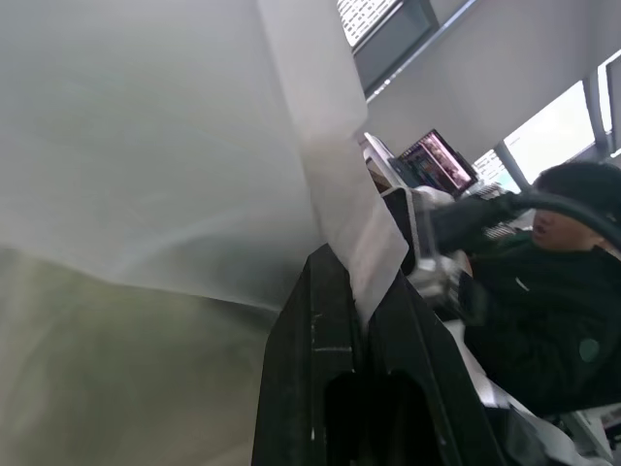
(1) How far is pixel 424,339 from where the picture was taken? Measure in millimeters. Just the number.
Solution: 63
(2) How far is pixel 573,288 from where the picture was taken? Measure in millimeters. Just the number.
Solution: 871
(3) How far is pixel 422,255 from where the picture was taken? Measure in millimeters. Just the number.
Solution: 128
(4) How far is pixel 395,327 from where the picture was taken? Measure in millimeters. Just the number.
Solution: 63
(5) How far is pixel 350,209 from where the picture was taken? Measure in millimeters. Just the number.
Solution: 78
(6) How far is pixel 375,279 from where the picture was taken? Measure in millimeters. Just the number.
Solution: 69
